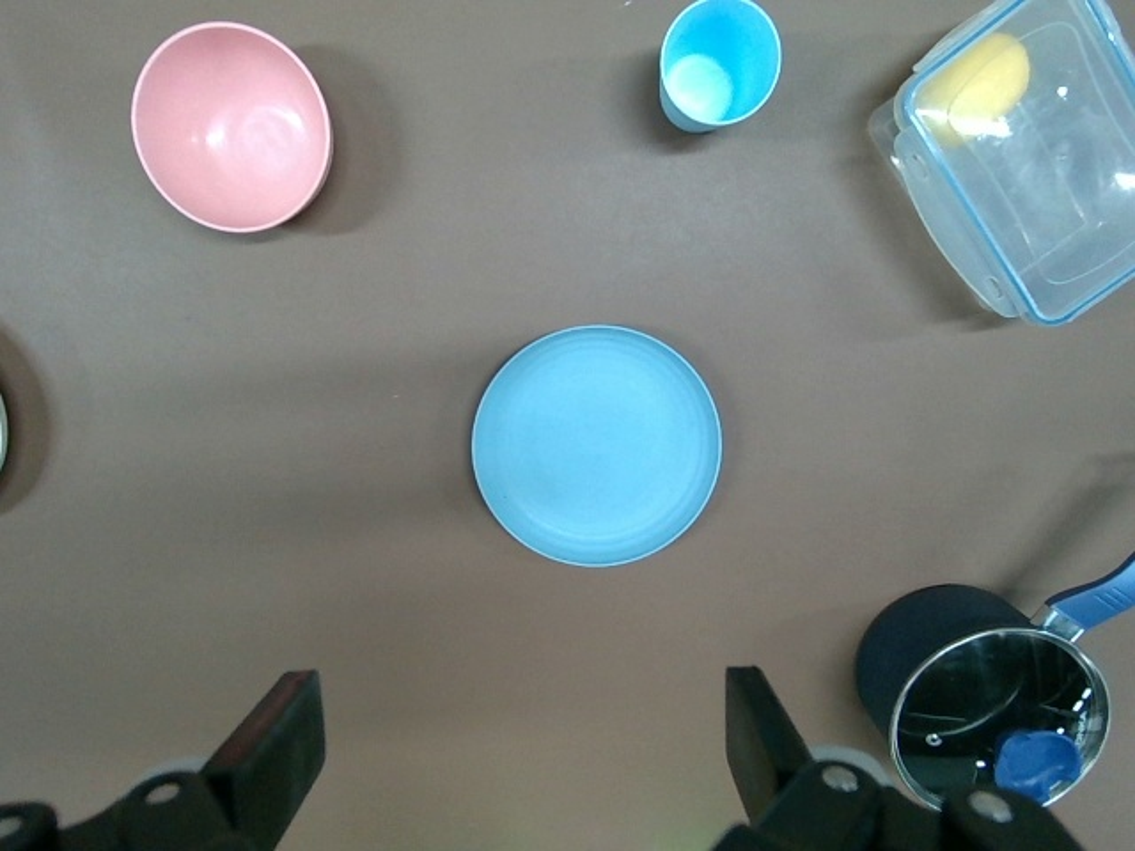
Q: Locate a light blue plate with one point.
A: column 598, row 445
